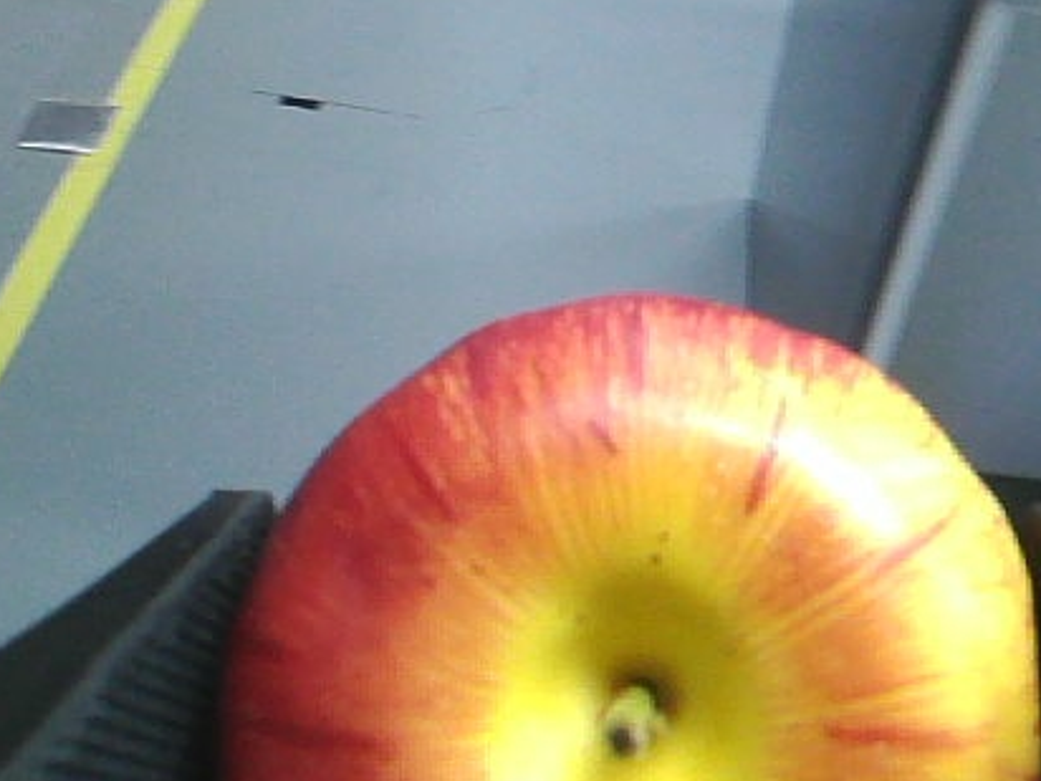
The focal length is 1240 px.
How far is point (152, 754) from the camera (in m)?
0.09
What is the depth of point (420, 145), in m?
1.95
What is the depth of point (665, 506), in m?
0.10
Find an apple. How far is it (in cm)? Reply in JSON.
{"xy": [637, 620], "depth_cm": 10.2}
